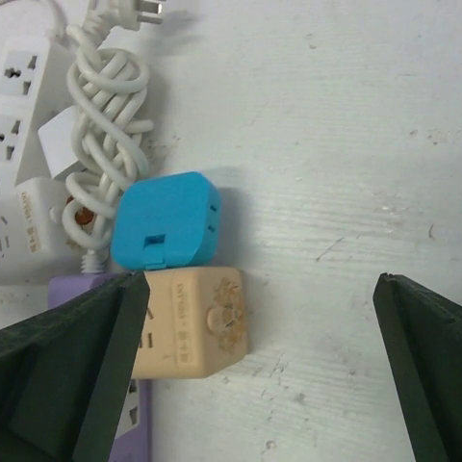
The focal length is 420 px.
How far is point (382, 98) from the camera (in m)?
0.248
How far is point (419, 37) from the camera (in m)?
0.245
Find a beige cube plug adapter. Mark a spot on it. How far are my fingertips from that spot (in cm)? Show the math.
Where the fingertips would meet: pixel (259, 281), depth ≈ 14.9 cm
Beige cube plug adapter: pixel (193, 336), depth ≈ 20.8 cm
Ahead = object depth − fingertip depth = 20.8 − 14.9 = 5.9 cm
Right of the fingertips ≈ -3.4 cm
Down from the fingertips ≈ 3.4 cm
Straight-line distance = √(ahead² + right² + down²) = √(5.9² + (-3.4)² + 3.4²) = 7.6 cm
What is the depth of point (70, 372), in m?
0.094
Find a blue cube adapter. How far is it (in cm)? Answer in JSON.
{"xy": [167, 218], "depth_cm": 24.3}
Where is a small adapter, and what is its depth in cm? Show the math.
Position in the image: (29, 252)
Opposite edges: (14, 191), (39, 282)
Span in pixels = √((39 − 14)² + (282 − 191)²) = 94 px
Real span ≈ 6.0 cm
Depth = focal length × real span / span in pixels = 420 × 6.0 / 94 = 26.8 cm
